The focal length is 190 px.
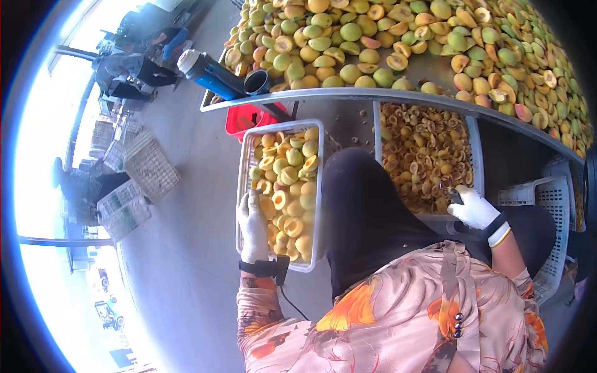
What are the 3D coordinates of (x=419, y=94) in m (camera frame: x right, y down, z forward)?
(0.252, -0.221, 0.335)

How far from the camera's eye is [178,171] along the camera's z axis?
1407mm

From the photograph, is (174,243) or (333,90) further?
(174,243)

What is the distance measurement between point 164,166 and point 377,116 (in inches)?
58.57

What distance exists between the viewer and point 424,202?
1.719 ft

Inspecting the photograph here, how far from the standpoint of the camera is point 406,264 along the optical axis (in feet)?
0.845

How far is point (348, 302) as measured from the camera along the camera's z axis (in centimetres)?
24.6

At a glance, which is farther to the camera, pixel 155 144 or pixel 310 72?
pixel 155 144

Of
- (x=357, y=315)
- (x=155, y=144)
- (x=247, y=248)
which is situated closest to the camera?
(x=357, y=315)

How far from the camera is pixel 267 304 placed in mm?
338

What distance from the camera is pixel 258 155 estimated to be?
776mm

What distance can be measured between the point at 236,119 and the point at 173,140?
130.1 cm

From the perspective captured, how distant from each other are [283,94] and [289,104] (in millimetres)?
397

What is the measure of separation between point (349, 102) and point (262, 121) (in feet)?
1.418

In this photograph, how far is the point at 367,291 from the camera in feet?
0.785

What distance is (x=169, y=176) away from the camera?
127.7 cm

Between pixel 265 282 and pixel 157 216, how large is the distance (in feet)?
5.391

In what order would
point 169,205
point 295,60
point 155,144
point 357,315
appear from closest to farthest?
point 357,315 < point 295,60 < point 155,144 < point 169,205

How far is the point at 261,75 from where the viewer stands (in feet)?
1.743

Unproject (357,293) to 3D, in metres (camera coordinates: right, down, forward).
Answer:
(0.075, 0.150, 0.249)

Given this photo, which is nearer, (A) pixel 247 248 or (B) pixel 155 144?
(A) pixel 247 248

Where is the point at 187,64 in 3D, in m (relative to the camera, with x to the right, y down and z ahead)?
(-0.346, -0.371, 0.377)

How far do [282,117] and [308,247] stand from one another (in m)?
0.553
